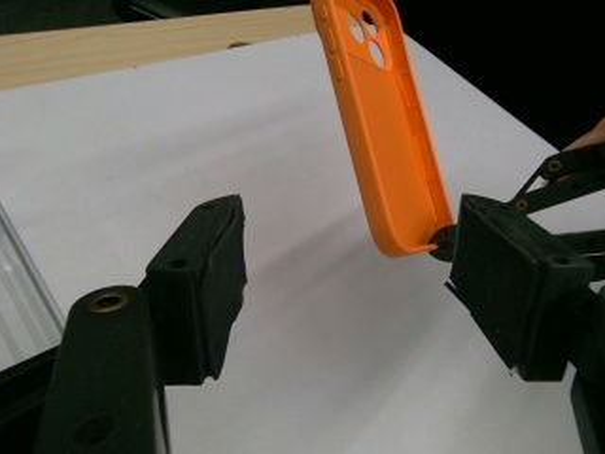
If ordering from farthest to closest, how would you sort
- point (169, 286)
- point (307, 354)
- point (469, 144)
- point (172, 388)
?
point (469, 144) > point (307, 354) > point (172, 388) > point (169, 286)

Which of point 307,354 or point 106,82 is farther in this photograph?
point 106,82

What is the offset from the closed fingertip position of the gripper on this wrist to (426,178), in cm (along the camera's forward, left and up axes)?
(12.5, -5.6, 3.0)

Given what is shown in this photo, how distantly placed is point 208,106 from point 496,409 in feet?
1.06

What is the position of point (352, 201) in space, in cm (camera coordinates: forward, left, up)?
(34.3, -4.2, 2.1)

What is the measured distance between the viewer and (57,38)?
0.39 meters

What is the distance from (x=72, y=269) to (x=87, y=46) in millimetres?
259

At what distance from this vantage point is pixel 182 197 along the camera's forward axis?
29.5cm

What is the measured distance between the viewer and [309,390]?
0.774 feet

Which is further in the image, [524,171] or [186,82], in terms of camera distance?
[524,171]

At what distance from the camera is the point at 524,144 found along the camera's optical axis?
49.2 centimetres

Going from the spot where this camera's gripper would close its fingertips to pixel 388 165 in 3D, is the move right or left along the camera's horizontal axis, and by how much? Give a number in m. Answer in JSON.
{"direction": "right", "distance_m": 0.028}

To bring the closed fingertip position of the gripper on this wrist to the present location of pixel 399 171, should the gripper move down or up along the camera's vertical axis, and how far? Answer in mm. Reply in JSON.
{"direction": "up", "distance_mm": 32}

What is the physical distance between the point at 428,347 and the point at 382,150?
0.477 feet

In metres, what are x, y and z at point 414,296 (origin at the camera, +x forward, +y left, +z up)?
(0.300, -0.084, -0.051)

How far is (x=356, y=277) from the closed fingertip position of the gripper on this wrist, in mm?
189

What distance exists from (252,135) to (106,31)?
20.4 centimetres

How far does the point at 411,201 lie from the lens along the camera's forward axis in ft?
0.71

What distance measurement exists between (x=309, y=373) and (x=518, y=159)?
374mm

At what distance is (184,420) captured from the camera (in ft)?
0.69

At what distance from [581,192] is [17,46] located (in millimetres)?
445

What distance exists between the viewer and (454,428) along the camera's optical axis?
0.805ft

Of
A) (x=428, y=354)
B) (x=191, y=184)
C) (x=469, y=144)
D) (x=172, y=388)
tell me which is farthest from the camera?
(x=469, y=144)

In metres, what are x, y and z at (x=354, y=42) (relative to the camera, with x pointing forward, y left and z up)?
(0.217, -0.028, 0.098)

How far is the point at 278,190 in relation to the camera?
0.33 metres

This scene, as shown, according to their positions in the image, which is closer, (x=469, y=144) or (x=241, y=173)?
(x=241, y=173)

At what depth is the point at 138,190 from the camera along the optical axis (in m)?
0.29
